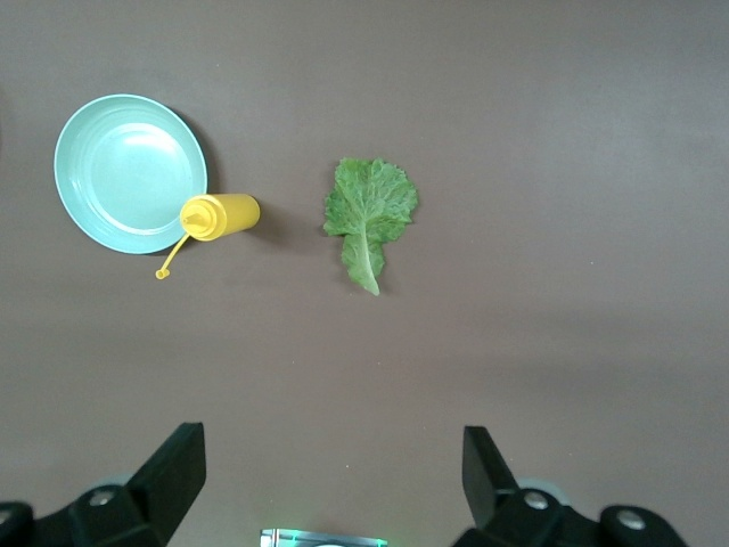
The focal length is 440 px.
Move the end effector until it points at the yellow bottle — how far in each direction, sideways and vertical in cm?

left by 14.1, up by 8.5

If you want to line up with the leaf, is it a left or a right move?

right

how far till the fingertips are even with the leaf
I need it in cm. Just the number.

41.3

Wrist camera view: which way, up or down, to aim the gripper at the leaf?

up

